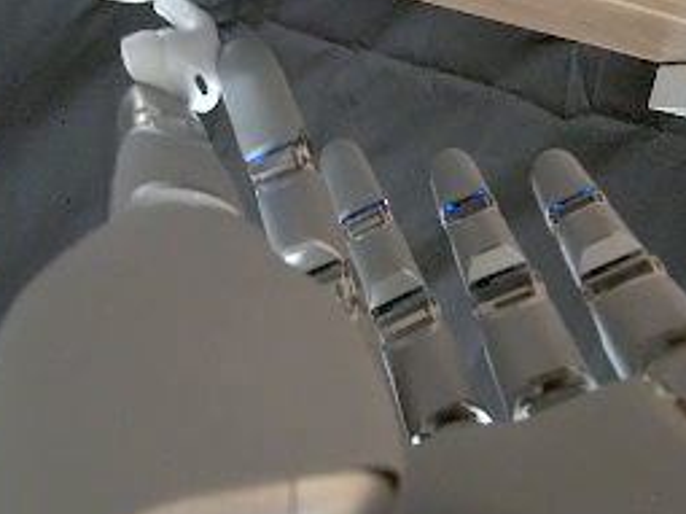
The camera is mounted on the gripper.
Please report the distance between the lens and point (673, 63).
666 millimetres
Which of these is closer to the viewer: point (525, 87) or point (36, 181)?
Point (36, 181)
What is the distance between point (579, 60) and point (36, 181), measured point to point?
592 millimetres
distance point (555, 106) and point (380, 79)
215 millimetres
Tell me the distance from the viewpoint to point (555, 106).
700 millimetres
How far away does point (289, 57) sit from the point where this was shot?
612 millimetres
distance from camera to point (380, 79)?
638 millimetres
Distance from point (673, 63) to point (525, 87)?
157 millimetres
